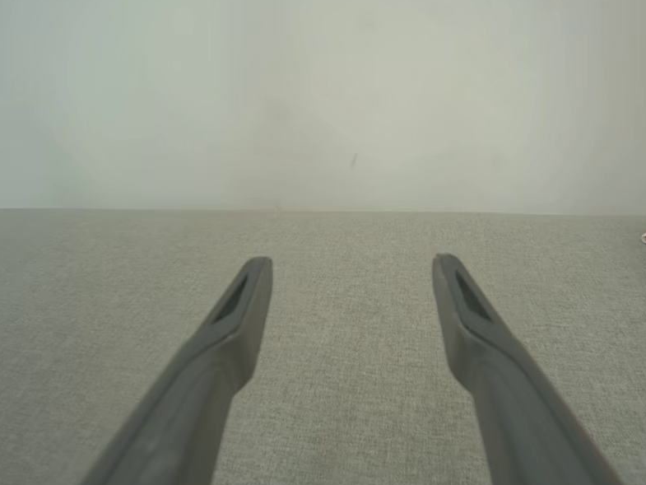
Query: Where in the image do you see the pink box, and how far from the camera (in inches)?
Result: There isn't a pink box in this view.
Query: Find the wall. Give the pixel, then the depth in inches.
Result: (366, 52), 17.9 inches
